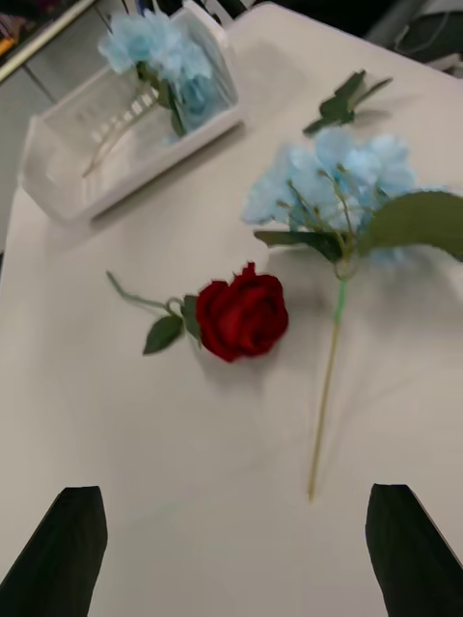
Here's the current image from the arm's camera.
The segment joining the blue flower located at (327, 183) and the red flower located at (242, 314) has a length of 12.5 cm.
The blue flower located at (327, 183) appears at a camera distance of 30.1 cm.
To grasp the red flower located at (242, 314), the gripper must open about 7.7 cm.
